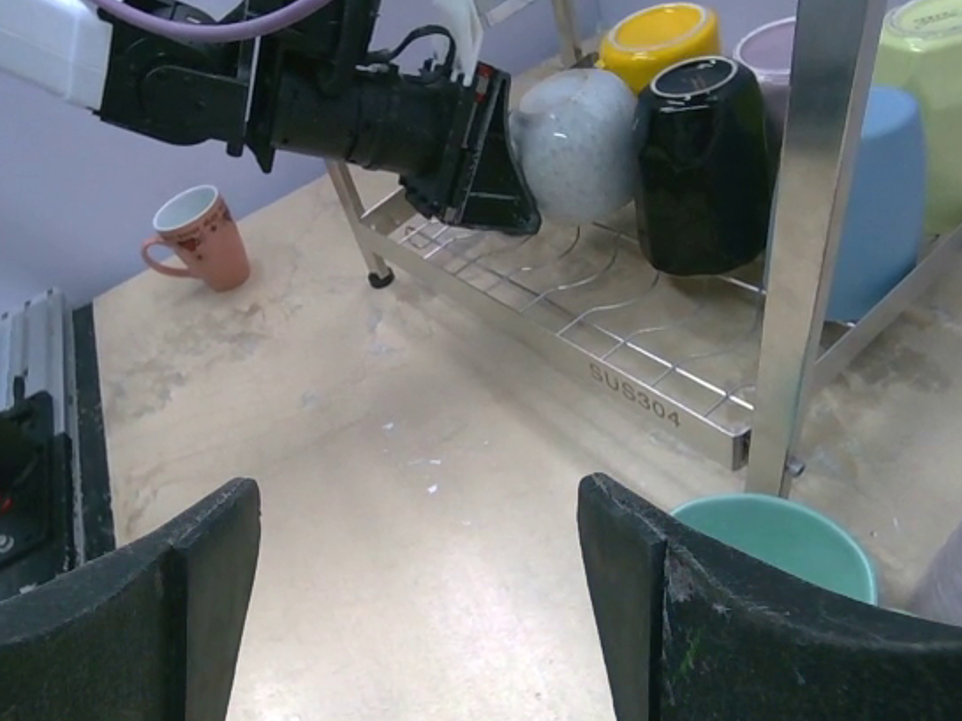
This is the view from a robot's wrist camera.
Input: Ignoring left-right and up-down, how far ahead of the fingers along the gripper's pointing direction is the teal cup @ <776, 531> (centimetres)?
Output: 7.9
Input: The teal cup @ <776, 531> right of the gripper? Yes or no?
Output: Yes
